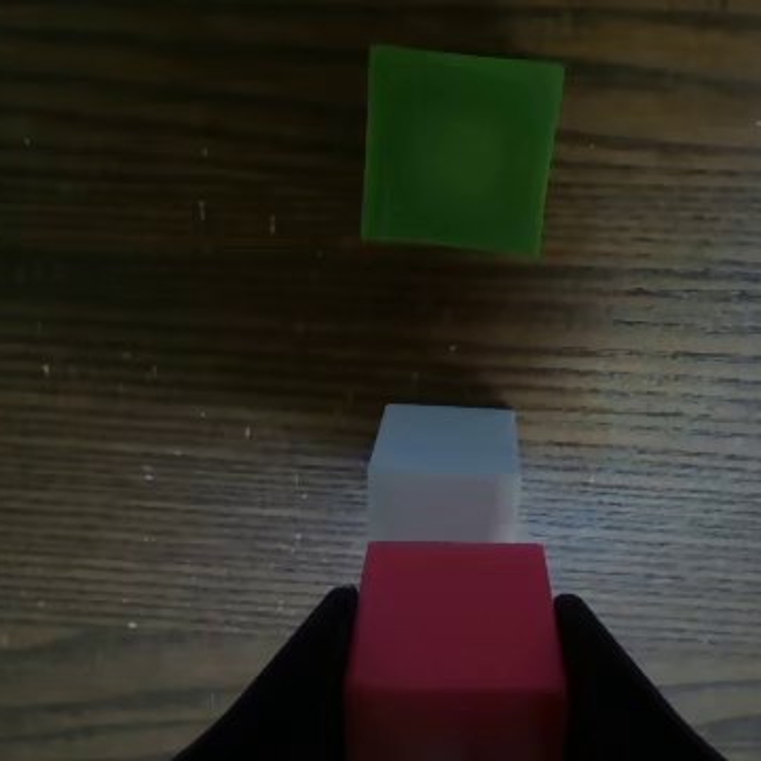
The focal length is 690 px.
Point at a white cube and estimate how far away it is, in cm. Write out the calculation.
Pixel: (444, 472)
Edge pixels: (368, 472), (518, 472)
Span in pixels = 518 - 368 = 150 px
Real span ≈ 2.6 cm
Distance = focal length × real span / span in pixels = 690 × 2.6 / 150 = 12.0 cm
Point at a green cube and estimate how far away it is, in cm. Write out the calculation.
Pixel: (463, 108)
Edge pixels: (448, 244), (468, 55)
Span in pixels = √((468 - 448)² + (244 - 55)²) = 190 px
Real span ≈ 2.5 cm
Distance = focal length × real span / span in pixels = 690 × 2.5 / 190 = 9.1 cm
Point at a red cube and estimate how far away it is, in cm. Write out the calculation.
Pixel: (453, 688)
Edge pixels: (351, 651), (561, 651)
Span in pixels = 561 - 351 = 210 px
Real span ≈ 2.5 cm
Distance = focal length × real span / span in pixels = 690 × 2.5 / 210 = 8.2 cm
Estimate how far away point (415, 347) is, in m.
0.132
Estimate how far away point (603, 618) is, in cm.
15.4
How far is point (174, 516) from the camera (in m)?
0.147
